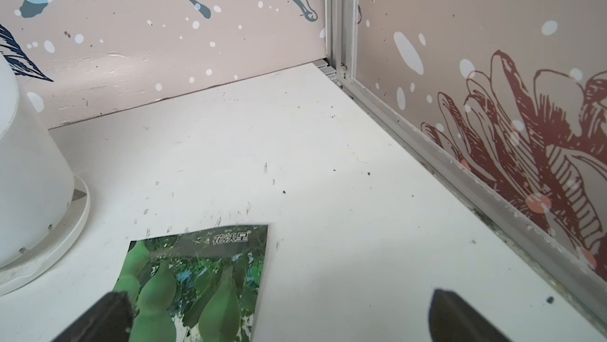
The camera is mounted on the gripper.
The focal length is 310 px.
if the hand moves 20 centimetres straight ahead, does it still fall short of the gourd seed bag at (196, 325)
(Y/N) N
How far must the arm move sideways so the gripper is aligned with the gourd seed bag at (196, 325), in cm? left by 5.2 centimetres
